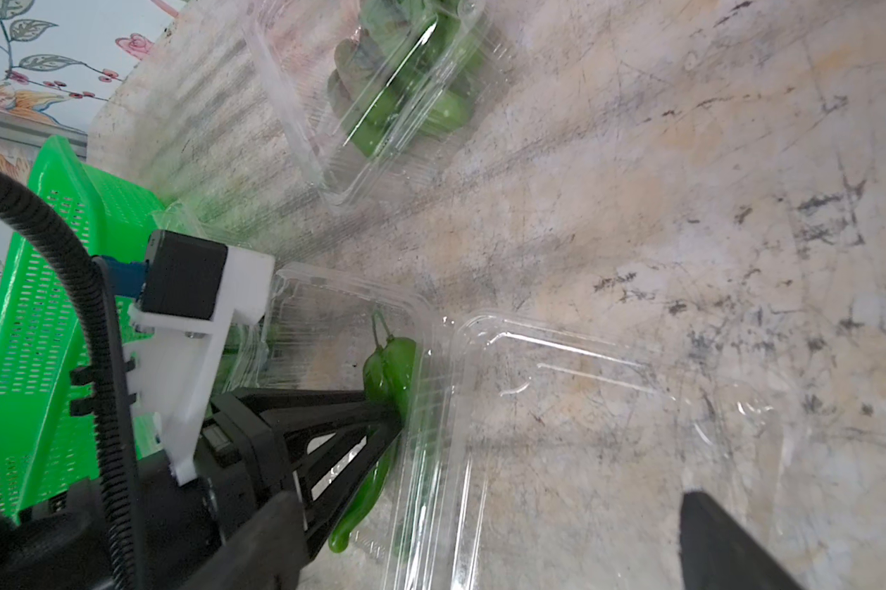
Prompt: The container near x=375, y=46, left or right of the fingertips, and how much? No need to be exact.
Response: Left by 7 cm

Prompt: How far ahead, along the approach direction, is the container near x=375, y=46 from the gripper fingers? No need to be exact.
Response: 24 cm

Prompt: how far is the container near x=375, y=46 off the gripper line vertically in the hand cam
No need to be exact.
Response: Up by 7 cm

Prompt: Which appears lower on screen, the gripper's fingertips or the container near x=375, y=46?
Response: The gripper's fingertips

